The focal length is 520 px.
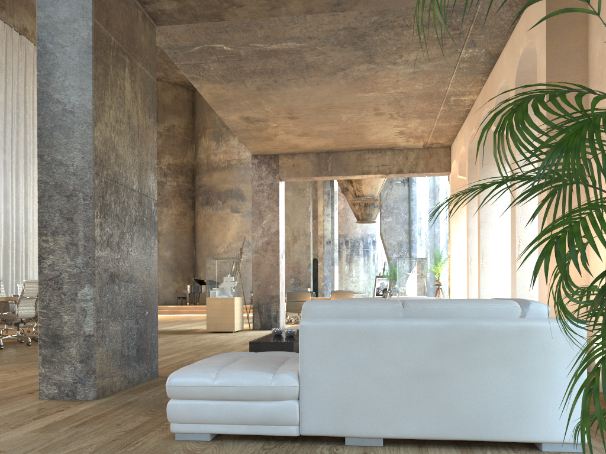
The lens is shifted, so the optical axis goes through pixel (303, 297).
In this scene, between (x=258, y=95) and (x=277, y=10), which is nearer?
(x=277, y=10)

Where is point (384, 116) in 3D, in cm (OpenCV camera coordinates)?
(141, -314, 900)

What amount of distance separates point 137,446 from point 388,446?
124 cm

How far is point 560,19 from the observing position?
16.3 ft

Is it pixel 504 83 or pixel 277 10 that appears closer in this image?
pixel 277 10

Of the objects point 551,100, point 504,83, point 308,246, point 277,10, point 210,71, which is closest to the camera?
point 551,100

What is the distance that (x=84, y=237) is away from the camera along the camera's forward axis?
3.74m

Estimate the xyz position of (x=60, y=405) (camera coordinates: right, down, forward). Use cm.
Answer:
(-166, 74, 355)

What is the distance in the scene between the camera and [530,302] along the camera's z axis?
8.54 feet

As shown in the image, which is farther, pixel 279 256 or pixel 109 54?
pixel 279 256

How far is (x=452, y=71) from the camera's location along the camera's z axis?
284 inches

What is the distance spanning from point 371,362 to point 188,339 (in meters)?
6.89

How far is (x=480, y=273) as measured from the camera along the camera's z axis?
8.06 meters

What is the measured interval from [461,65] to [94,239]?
5610mm

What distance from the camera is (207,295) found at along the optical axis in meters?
40.7

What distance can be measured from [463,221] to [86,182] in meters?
8.73

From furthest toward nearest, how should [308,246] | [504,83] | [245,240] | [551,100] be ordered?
[245,240] > [308,246] > [504,83] > [551,100]

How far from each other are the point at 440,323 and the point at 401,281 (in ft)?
189

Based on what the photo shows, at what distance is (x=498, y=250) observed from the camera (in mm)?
8030

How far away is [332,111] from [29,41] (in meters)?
12.5

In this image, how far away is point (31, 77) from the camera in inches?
634

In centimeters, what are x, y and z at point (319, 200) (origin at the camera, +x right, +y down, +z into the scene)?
(57, -324, 1744)

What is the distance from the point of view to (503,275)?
8.02 meters
